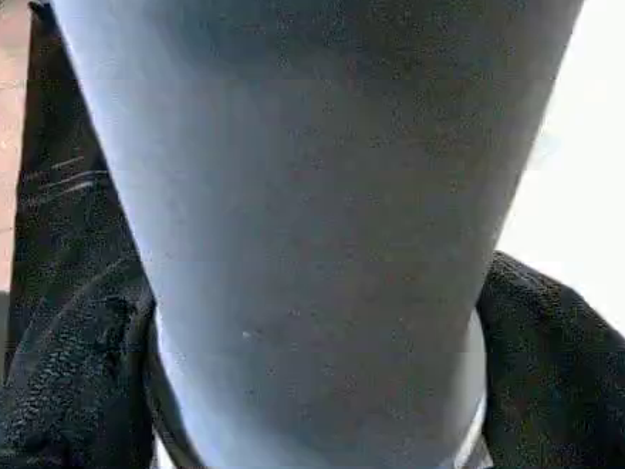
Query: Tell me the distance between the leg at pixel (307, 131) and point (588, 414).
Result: approximately 2.0 inches
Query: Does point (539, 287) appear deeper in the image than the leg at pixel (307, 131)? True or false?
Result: true
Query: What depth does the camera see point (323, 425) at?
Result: approximately 2.7 inches
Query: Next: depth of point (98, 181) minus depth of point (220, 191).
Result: approximately 5.5 inches
